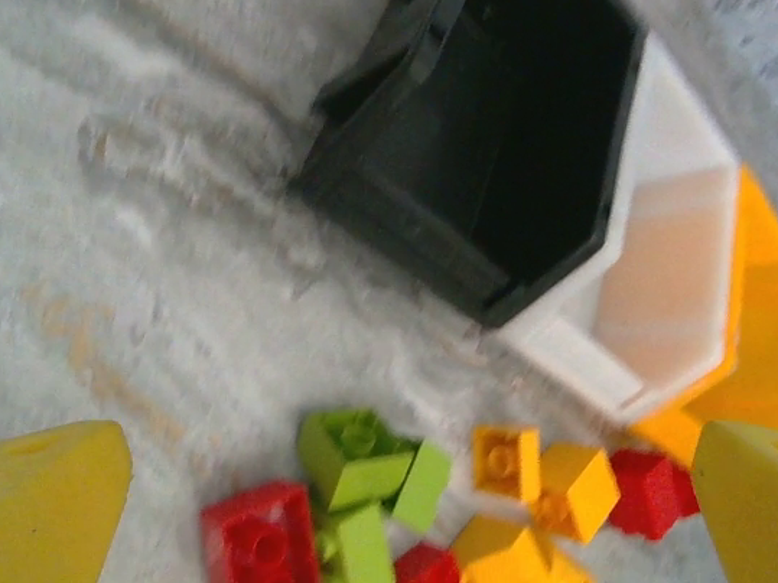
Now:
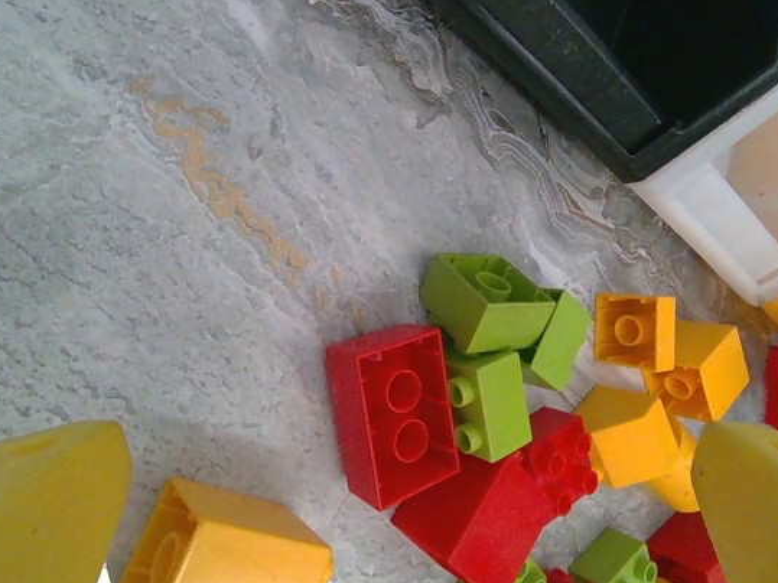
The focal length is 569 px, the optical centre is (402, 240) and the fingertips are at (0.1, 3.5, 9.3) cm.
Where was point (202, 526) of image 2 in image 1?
out of view
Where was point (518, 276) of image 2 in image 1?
[384, 428]
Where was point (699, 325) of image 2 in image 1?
[571, 449]
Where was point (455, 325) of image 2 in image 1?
[323, 480]
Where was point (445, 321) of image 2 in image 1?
[316, 474]
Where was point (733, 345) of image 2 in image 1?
[599, 468]
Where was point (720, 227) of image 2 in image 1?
[576, 362]
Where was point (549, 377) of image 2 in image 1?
[413, 521]
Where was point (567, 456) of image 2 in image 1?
out of view
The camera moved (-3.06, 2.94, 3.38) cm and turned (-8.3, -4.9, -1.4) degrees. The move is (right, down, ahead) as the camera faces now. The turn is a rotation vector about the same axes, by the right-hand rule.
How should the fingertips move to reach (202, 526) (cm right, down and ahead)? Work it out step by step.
Same point in image 1: out of view, so can't triangulate
Depth ≈ 12.9 cm
Right of the camera = (x - centre x) * depth / focal length = (202 - 402) * 12.9 / 569 = -4.5 cm
Down from the camera = (y - centre y) * depth / focal length = (526 - 240) * 12.9 / 569 = 6.5 cm
From the fingertips = (right, down, depth) - fingertips = (-4.5, 6.5, 12.9) - (0.1, 3.5, 9.3) = (-4.6, 3.0, 3.6) cm
Would the fingertips close on that exact spot? no
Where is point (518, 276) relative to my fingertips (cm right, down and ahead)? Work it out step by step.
Same point in image 1: (384, 428)
Lens distortion: small
Without the rotation = (384, 428) rotated by (8.3, 4.9, 1.4) degrees = (429, 340)
Disparity in x = 429 - 518 = -89 px
Pixels from centre = 429 - 402 = 27 px
Depth = (focal length * move right - pixels from centre * move ahead) / disparity = (569 * (-3.06) - 27 * 3.38) / (-89) = (-1741.14 - 91.26) / (-89) = -1832.4 / (-89) = 20.6 cm
Right of the camera = (x - centre x) * depth / focal length = (518 - 402) * 20.6 / 569 = 4.2 cm
Down from the camera = (y - centre y) * depth / focal length = (276 - 240) * 20.6 / 569 = 1.3 cm
From the fingertips = (right, down, depth) - fingertips = (4.2, 1.3, 20.6) - (0.1, 3.5, 9.3) = (4.1, -2.2, 11.3) cm
Would the fingertips close on that exact spot? no
